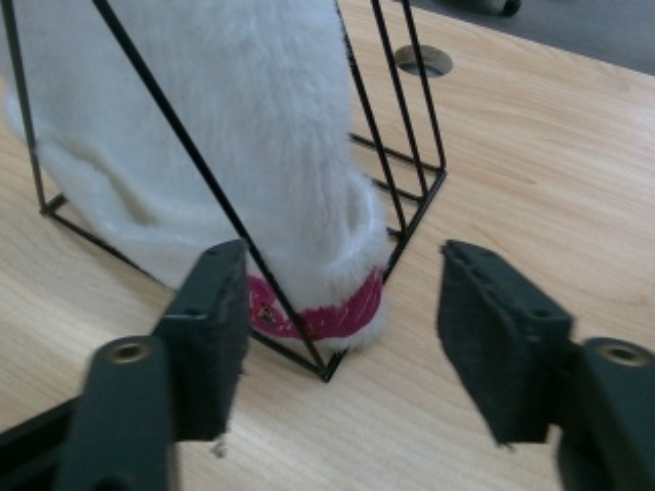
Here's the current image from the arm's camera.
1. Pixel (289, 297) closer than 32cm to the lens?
yep
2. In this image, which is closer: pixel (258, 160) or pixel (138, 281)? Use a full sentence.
Comparing how far pixel (258, 160) and pixel (138, 281) are from the camera, the nearer is pixel (258, 160).
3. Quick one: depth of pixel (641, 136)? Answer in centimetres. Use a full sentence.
In camera coordinates, pixel (641, 136) has a depth of 33.2cm.
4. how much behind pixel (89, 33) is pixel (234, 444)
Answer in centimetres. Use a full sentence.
The extra depth of pixel (234, 444) over pixel (89, 33) is 5.5cm.
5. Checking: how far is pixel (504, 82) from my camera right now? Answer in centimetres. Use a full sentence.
The camera is separated from pixel (504, 82) by 36.2cm.
